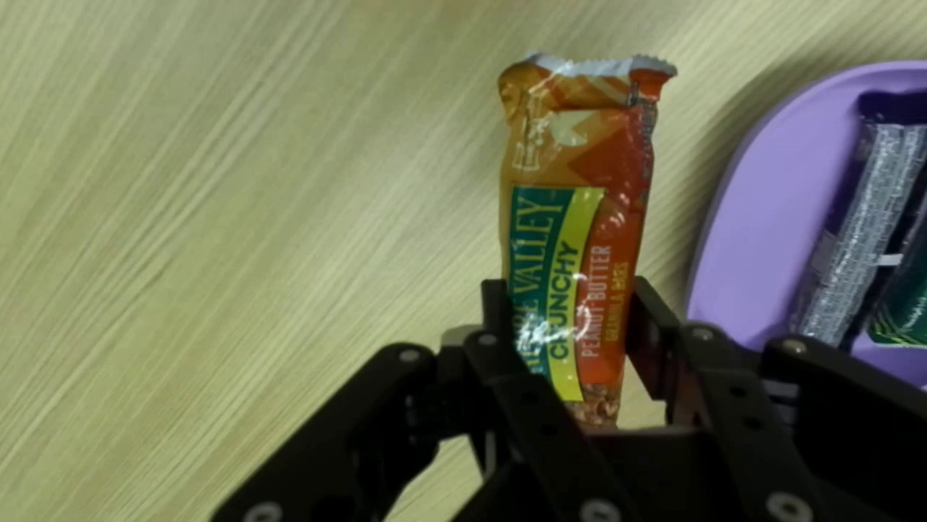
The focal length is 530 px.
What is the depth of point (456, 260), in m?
0.299
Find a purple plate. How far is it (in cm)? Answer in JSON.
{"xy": [776, 211], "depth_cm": 28.6}
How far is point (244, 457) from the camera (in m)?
0.366
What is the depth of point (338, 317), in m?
0.316
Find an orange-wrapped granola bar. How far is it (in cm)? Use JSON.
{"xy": [575, 236], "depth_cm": 14.3}
